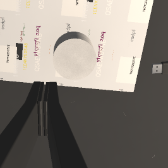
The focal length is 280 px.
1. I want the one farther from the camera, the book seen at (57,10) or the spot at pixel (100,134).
spot at pixel (100,134)
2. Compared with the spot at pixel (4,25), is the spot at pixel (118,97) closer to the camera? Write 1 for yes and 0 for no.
0
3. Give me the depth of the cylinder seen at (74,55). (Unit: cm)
29.1
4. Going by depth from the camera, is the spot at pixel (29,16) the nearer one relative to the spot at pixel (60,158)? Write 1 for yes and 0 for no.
0
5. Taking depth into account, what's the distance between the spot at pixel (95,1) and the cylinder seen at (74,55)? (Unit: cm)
6.4
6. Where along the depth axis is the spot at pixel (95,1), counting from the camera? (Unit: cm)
30.1
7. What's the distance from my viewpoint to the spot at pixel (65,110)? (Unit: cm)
38.5
